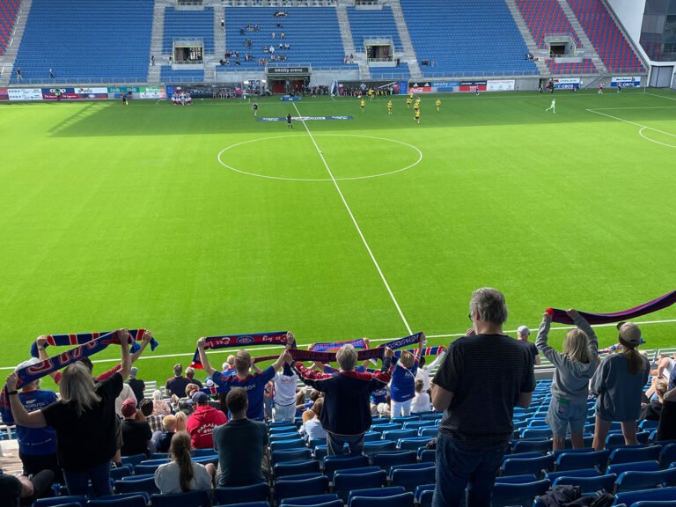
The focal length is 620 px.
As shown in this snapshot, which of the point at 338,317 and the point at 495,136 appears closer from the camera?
the point at 338,317

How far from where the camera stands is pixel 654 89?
209 ft

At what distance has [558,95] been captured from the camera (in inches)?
2362

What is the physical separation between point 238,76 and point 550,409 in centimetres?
5934

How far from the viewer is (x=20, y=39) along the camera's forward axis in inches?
2461

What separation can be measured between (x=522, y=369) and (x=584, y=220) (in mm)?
22004

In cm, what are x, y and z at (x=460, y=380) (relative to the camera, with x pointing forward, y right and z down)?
(465, 92, 95)

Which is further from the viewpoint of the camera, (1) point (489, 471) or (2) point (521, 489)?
(2) point (521, 489)

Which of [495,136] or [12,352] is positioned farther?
[495,136]

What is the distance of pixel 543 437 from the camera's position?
29.2 feet

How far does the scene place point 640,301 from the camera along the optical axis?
1836 centimetres

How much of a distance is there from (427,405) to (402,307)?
6723 mm

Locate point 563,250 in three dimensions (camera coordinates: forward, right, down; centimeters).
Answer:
(2208, 804, -11)

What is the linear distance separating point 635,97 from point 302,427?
58634 millimetres

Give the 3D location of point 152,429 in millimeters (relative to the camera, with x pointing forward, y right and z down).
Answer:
(9891, -2957, 2803)

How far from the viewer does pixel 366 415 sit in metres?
7.53

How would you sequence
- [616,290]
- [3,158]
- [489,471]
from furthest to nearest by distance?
[3,158]
[616,290]
[489,471]

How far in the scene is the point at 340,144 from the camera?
38312 millimetres

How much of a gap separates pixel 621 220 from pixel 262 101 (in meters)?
40.1

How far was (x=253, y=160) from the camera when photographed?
3466cm

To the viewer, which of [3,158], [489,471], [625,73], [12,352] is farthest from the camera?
[625,73]

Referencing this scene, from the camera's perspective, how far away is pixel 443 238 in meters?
23.2

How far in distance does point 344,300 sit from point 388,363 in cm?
1093
